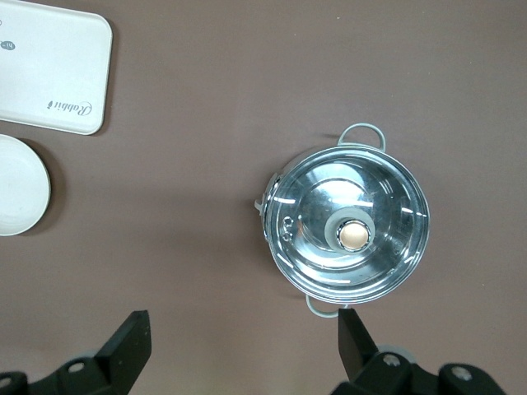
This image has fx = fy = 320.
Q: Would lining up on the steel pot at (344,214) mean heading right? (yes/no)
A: Yes.
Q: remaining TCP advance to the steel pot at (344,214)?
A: Approximately 28.2 centimetres.
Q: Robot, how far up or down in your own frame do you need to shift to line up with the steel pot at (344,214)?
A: 0.5 centimetres up.
